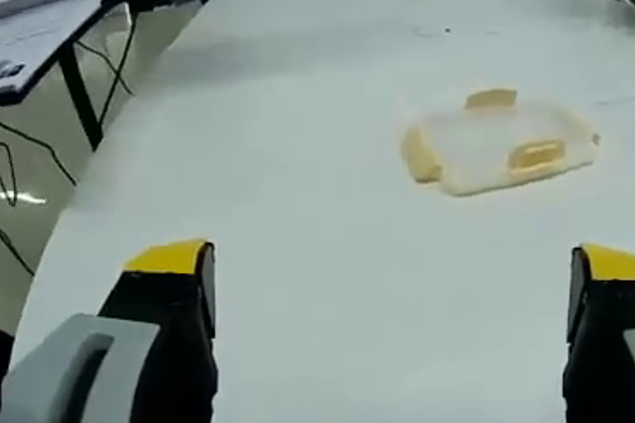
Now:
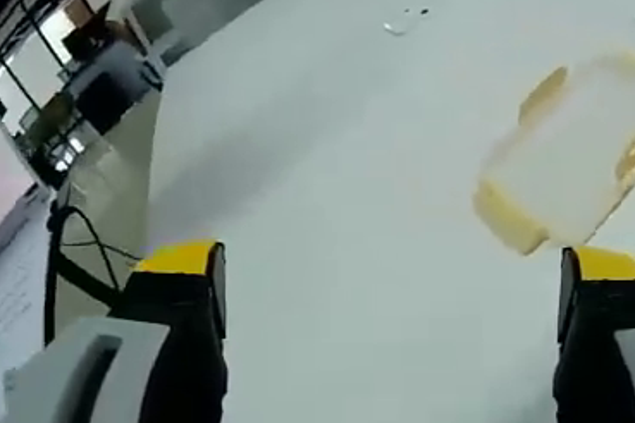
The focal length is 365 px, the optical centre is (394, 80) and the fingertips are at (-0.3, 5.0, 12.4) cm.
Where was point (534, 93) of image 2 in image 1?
[482, 94]
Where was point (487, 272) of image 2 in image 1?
[385, 179]
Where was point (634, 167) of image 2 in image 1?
[529, 167]
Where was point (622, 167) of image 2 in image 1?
[515, 159]
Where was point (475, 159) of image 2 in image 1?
[421, 117]
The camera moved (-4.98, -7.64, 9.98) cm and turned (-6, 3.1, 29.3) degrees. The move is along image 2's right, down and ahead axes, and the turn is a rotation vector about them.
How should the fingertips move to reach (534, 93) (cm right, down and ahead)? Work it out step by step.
Same point in image 1: (482, 94)
Lens distortion: small
With the camera's turn undone = (482, 94) rotated by (6, -3.1, -29.3) degrees = (449, 18)
Disparity in x = 449 - 534 = -85 px
Pixels from centre = 449 - 394 = 55 px
Depth = (focal length * move right - pixels from centre * move ahead) / disparity = (365 * (-4.98) - 55 * 9.98) / (-85) = (-1817.7 - 548.9) / (-85) = -2366.6 / (-85) = 27.8 cm
Right of the camera: about 11.3 cm
Down from the camera: about 1.1 cm
From the fingertips = (right, down, depth) - fingertips = (11.3, 1.1, 27.8) - (-0.3, 5.0, 12.4) = (11.6, -3.9, 15.4) cm
Would the fingertips close on that exact spot? no
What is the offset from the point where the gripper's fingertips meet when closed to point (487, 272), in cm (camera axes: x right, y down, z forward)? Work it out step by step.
Same point in image 1: (385, 179)
Lens distortion: too large to triangulate
Depth by eye: about 21.2 cm
Right of the camera: about 6.2 cm
Down from the camera: about 12.7 cm
From the fingertips = (right, down, depth) - fingertips = (6.2, 12.7, 21.2) - (-0.3, 5.0, 12.4) = (6.5, 7.7, 8.8) cm
Would the fingertips close on that exact spot? no
